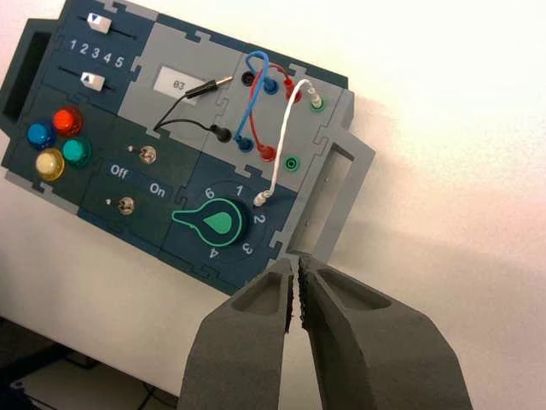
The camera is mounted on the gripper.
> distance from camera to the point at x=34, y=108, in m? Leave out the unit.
0.383
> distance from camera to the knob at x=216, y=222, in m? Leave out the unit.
0.313
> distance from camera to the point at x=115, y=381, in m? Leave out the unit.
0.632
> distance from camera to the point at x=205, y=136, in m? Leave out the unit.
0.341
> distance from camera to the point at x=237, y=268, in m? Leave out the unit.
0.330
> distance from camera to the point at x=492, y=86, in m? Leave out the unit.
0.365
